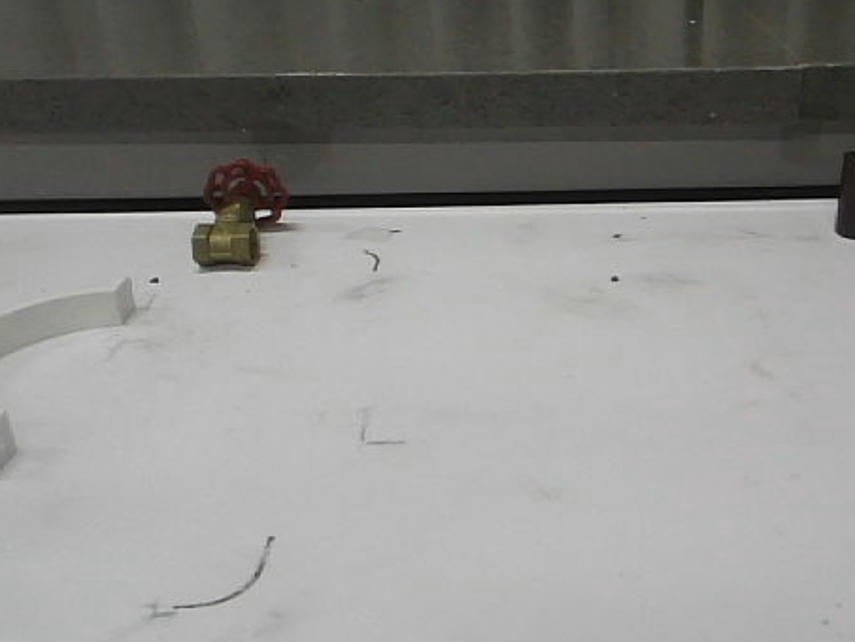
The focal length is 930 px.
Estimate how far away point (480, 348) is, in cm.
48.3
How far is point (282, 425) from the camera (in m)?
0.42
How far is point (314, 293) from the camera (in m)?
0.54
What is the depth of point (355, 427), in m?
0.41
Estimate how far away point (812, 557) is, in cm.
33.6
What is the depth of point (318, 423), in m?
0.42
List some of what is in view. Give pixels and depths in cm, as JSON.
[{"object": "brass valve red handwheel", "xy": [248, 195], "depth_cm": 60.0}, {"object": "grey stone counter", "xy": [82, 44], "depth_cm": 132.6}]
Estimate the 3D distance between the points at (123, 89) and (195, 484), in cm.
35.1
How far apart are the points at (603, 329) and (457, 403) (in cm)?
10.0
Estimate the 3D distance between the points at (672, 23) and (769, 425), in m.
0.93
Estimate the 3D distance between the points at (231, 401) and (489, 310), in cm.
14.7
